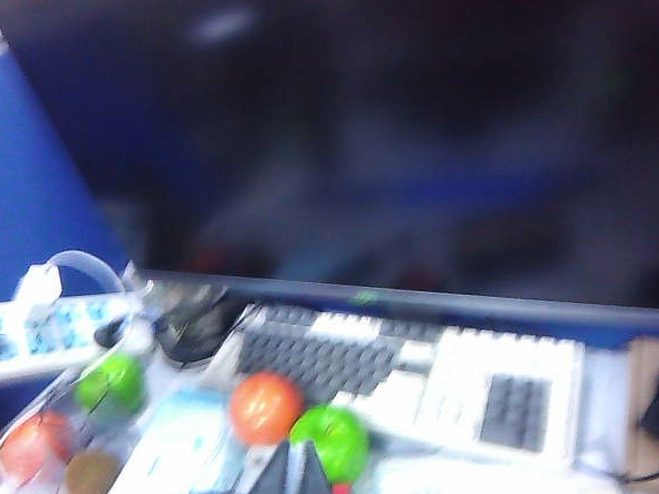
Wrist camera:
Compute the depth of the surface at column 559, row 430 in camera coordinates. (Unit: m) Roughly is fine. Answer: 0.48 m
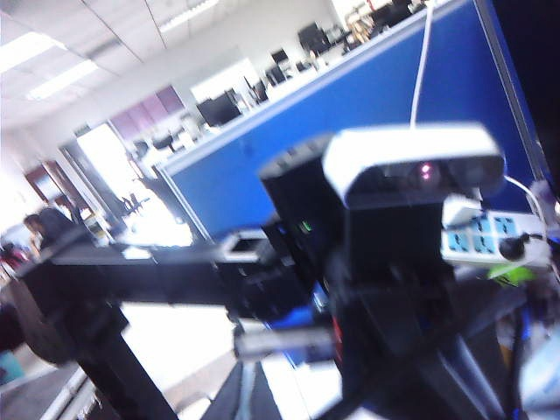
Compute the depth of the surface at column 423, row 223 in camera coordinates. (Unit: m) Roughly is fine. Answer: 0.19 m
